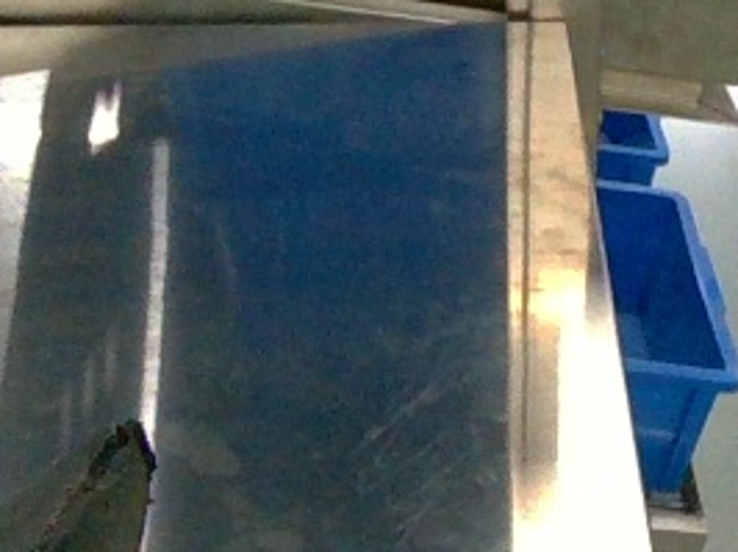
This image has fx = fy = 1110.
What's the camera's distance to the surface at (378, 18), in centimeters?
75.4 centimeters
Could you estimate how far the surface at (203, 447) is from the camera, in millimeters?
409 millimeters
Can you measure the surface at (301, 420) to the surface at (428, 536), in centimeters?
7.5 centimeters
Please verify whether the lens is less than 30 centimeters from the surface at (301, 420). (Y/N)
N
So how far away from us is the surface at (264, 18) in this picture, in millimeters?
768 millimeters
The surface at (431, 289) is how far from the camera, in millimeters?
484 millimeters
